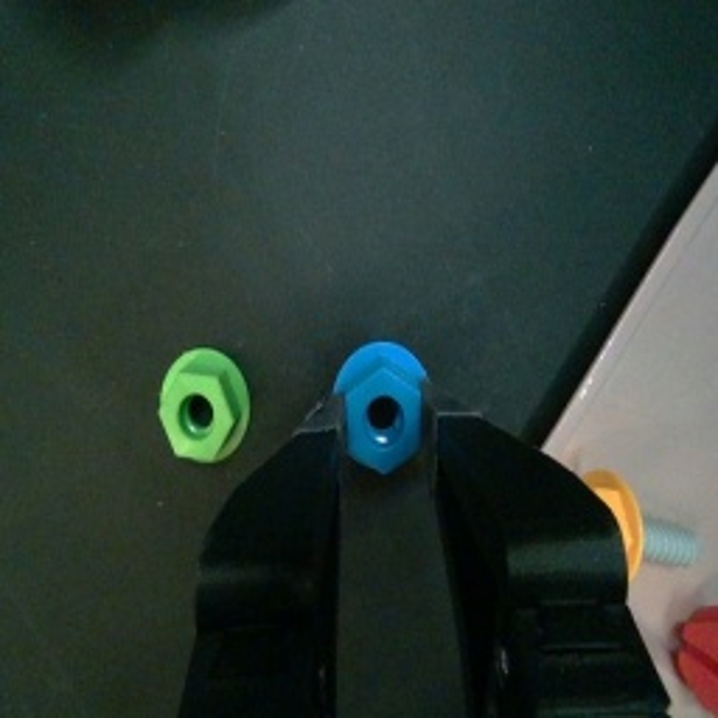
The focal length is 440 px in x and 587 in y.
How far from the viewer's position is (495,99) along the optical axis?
16.7 centimetres

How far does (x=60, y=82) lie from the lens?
161mm

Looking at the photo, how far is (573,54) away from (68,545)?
0.245m

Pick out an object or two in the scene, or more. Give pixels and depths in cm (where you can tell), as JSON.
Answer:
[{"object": "blue nut", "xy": [374, 402]}, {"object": "green nut", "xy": [194, 408], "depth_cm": 16.8}, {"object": "pink tray", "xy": [660, 312], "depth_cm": 17.4}]

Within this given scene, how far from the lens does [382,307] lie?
171 millimetres

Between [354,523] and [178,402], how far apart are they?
7.6cm

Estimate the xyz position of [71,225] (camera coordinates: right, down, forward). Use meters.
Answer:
(-0.110, -0.037, 0.165)

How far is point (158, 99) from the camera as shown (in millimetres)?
163

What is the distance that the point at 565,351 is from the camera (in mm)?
176

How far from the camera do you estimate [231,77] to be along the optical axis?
0.163 meters

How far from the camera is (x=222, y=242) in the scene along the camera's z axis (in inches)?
6.59

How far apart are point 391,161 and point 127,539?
0.153 meters

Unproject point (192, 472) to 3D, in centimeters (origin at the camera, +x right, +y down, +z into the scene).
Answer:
(-6.7, 3.4, 17.4)

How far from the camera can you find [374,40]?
163mm

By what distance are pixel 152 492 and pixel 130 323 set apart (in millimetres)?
51
